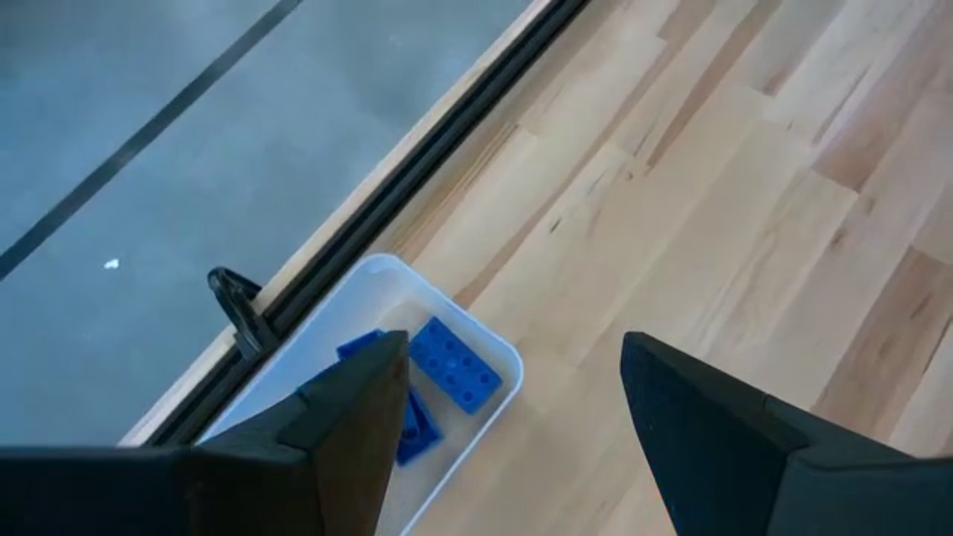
Operator: Looking at the gripper camera image, is the blue block seen at (454, 367) narrower than 6.9 cm? Reply YES or NO.
Robot: YES.
Operator: quick one: does the blue block seen at (454, 367) move right or left to get to the black clamp?
Robot: Left.
